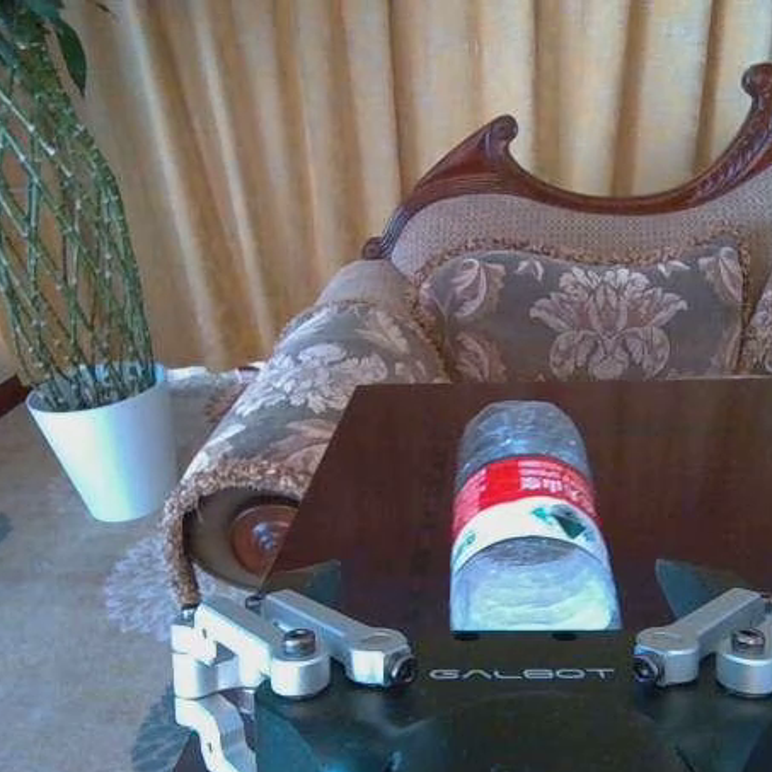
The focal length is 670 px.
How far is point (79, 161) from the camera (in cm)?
146.6
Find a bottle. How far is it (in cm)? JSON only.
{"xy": [529, 553], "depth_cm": 23.9}
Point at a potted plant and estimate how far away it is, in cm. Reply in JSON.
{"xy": [45, 191], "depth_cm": 141.3}
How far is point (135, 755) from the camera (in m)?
1.158
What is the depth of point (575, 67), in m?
1.907
